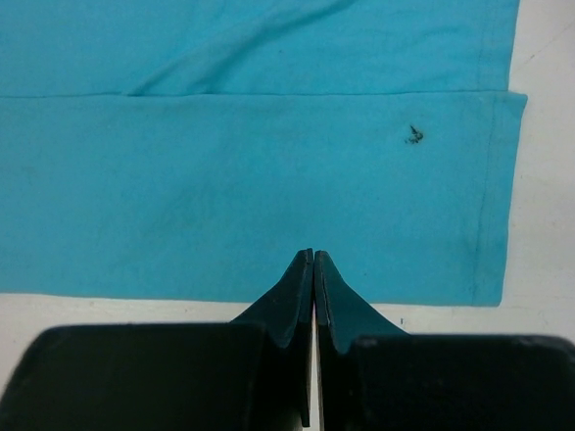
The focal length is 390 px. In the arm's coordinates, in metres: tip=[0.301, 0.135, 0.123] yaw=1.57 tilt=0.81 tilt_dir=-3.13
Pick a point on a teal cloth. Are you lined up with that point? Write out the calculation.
Teal cloth: at (202, 126)
Where the gripper would land if lowered vertically: (317, 229)
Error right in the picture ≈ -0.075 m
Error up in the picture ≈ 0.067 m
Picture right, in the arm's axes = (cos(yaw), sin(yaw)) = (cos(1.57), sin(1.57)) = (0.001, 1.000)
Picture up, in the arm's axes = (-sin(yaw), cos(yaw)) = (-1.000, 0.001)
Move = error right × picture right + error up × picture up = -0.075 × (0.001, 1.000) + 0.067 × (-1.000, 0.001) = (-0.067, -0.075) m
Goal = tip + move = (0.301, 0.135) + (-0.067, -0.075) = (0.234, 0.060) m
Distance to move = √((-0.067)² + (-0.075)²) = 0.101 m
Lined up (within 0.02 m)? 0.101 ≥ 0.02, so no
